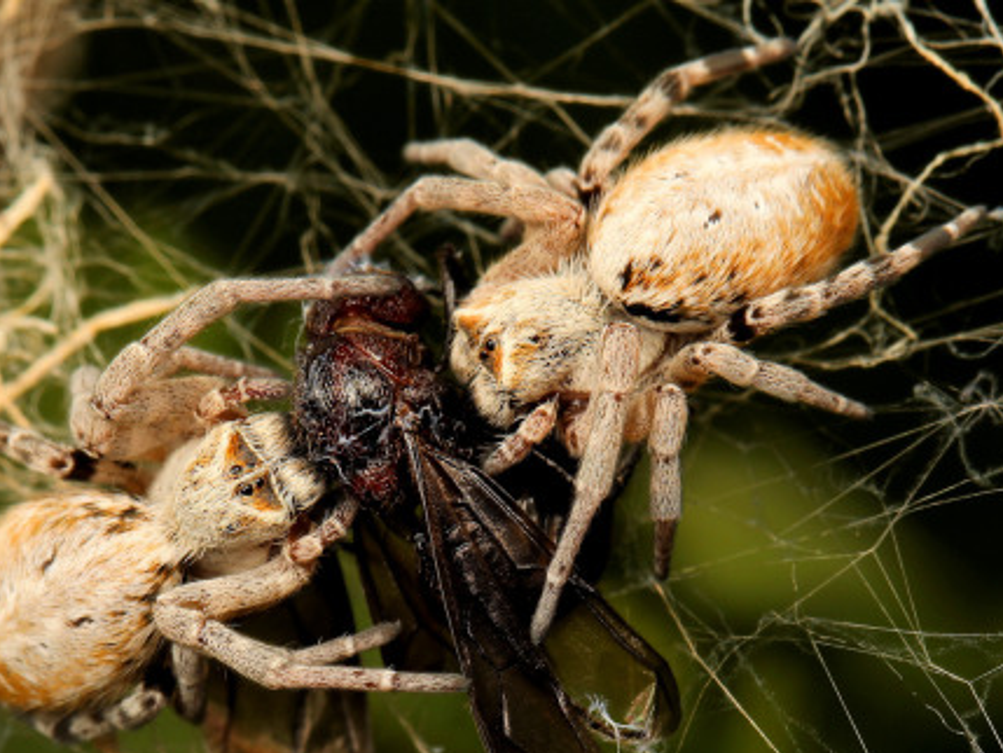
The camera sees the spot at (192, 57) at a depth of 2 inches.
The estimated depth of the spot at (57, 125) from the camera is 2 inches.
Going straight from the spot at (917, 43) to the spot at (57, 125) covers 1 inch.
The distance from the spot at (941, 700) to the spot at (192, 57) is 1 inch.
